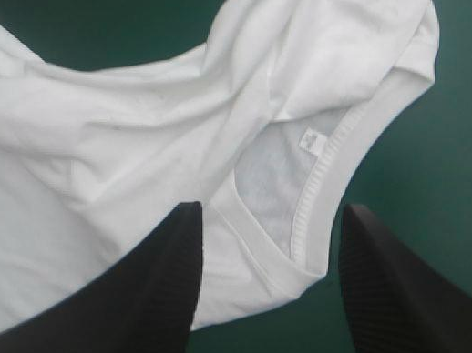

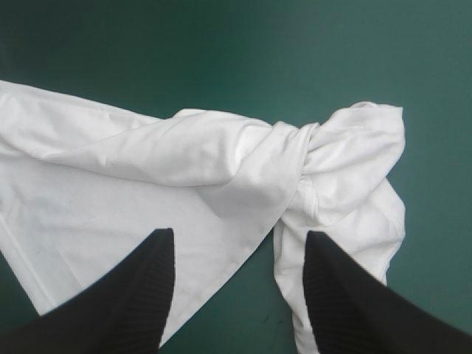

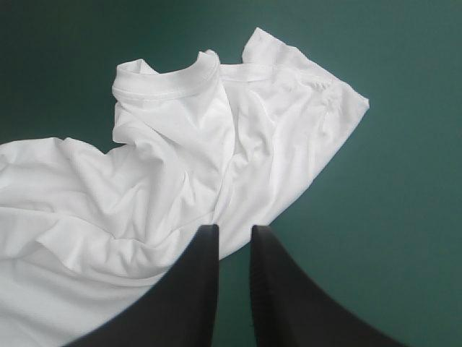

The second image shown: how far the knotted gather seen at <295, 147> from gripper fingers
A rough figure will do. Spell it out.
twenty-two centimetres

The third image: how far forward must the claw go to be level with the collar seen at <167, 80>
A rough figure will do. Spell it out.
twenty-seven centimetres

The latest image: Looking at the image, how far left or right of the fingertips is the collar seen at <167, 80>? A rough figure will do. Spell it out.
left by seven centimetres

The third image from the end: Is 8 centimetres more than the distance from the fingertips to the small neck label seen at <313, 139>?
nope

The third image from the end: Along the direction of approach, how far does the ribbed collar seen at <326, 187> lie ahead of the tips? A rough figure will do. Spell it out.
sixteen centimetres

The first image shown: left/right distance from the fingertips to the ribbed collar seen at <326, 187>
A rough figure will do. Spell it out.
right by four centimetres

